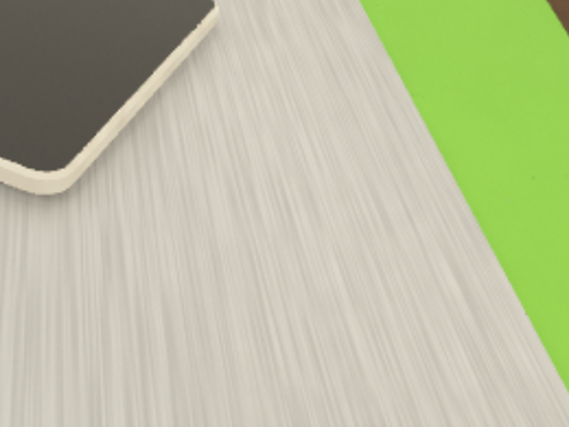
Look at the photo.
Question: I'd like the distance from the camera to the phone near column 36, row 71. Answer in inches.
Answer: Around 11.8 in

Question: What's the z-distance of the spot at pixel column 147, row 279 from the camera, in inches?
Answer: Around 9.6 in

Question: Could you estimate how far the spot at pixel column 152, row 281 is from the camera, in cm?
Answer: Around 24.3 cm

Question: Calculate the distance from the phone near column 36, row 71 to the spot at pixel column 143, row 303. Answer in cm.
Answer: Around 10.6 cm

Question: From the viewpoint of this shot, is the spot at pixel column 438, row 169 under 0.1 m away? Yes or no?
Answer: No

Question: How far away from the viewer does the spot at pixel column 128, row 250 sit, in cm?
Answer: Around 25.1 cm

